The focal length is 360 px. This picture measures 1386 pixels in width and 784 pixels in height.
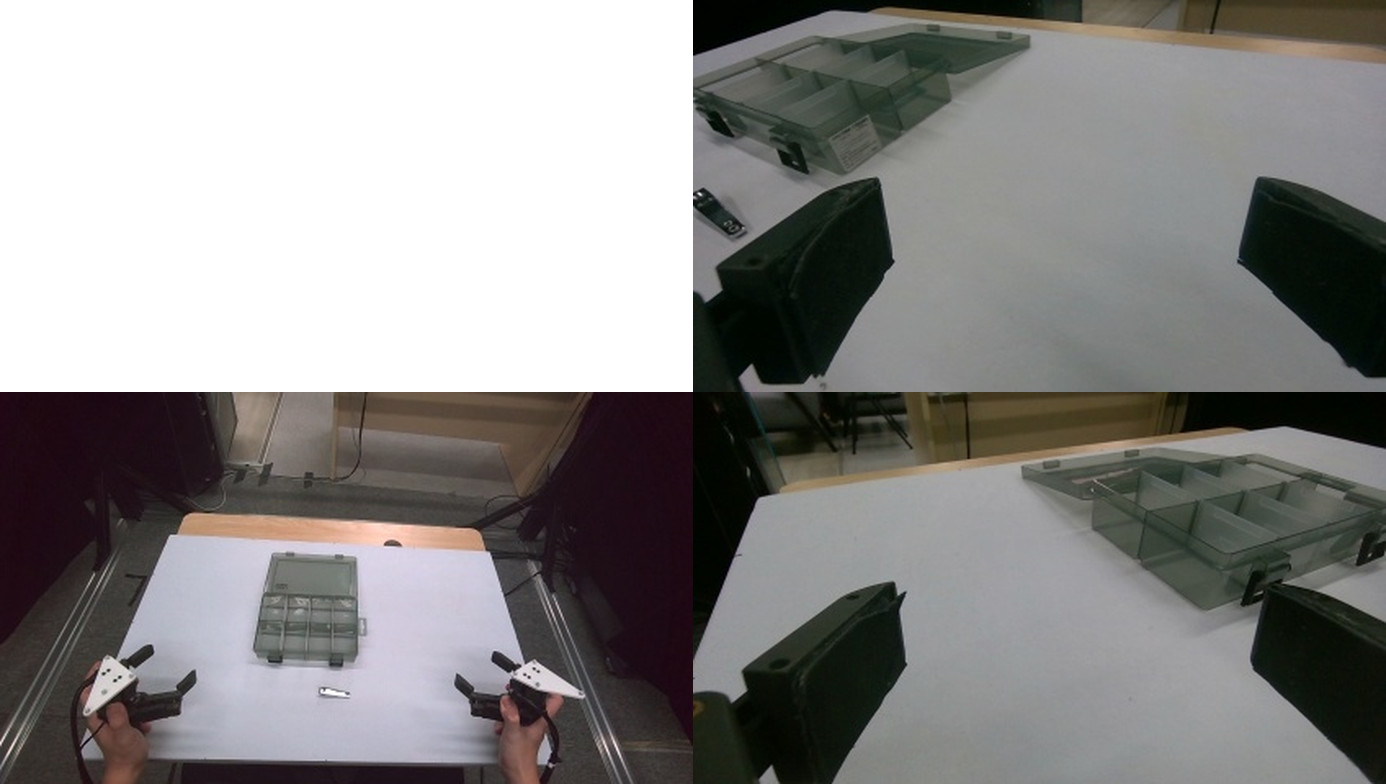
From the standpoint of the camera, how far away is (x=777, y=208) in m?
0.238

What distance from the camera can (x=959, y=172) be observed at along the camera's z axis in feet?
0.816

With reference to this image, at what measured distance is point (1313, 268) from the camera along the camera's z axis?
72 mm

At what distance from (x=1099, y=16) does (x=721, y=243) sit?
2.767 meters

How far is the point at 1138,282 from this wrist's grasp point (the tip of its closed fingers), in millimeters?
77

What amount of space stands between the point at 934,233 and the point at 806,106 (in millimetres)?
153

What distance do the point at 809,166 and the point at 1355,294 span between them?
30.9cm

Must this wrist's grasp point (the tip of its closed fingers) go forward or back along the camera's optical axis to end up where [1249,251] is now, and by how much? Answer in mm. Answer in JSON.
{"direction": "back", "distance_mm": 25}

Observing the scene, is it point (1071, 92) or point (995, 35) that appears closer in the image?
point (1071, 92)

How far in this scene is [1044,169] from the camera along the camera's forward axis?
242 mm

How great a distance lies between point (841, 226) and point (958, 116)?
253 mm

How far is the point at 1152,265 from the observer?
0.176m

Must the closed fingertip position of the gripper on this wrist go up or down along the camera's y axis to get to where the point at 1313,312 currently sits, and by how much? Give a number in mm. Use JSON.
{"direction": "down", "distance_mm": 18}

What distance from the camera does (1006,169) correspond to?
24.7cm

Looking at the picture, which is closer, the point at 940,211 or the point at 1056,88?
the point at 940,211

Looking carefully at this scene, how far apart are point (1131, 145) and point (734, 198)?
0.929ft

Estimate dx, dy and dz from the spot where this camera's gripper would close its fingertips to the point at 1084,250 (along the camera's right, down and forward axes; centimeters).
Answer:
(1.5, 2.2, 7.5)

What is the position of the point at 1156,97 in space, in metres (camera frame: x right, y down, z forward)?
(0.098, -0.082, 0.296)

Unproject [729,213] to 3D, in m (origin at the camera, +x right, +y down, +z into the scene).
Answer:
(-0.199, 0.011, 0.227)

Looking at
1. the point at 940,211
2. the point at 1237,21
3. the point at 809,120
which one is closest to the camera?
the point at 940,211

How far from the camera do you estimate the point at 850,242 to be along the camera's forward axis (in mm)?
72

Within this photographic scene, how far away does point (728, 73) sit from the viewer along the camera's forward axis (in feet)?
1.065

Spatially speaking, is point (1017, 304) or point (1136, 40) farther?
point (1136, 40)

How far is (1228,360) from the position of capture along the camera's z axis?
139 mm

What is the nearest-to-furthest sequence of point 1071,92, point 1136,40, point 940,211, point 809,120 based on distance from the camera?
point 940,211 → point 809,120 → point 1071,92 → point 1136,40

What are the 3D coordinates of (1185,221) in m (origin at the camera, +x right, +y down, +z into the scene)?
(0.081, 0.014, 0.195)

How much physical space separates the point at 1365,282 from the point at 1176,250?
120mm
